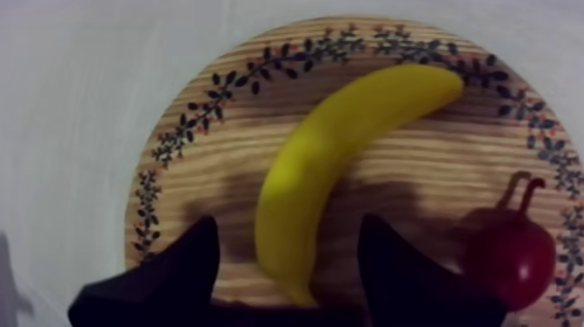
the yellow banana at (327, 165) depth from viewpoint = 15.7 cm
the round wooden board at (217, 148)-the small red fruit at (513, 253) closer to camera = The small red fruit
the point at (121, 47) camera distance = 22.6 cm
